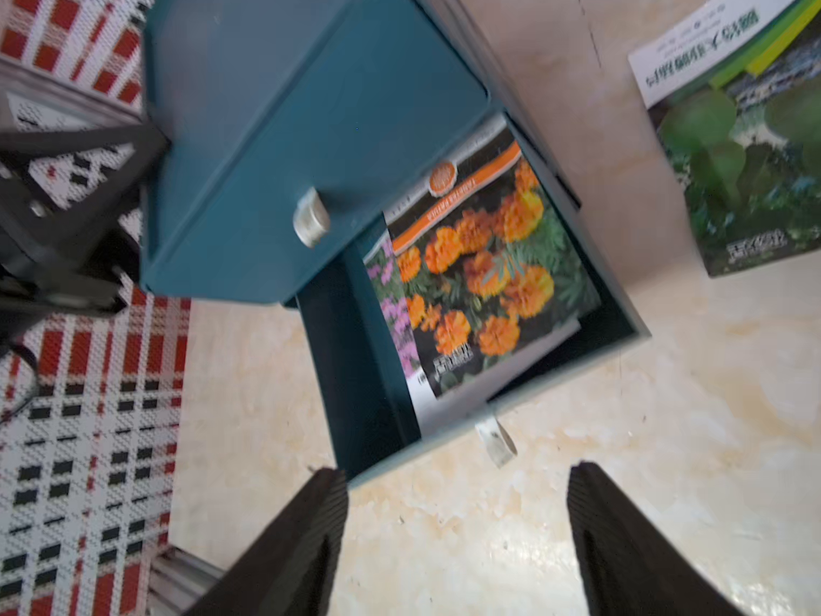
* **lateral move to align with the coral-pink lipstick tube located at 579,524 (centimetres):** Not in this picture
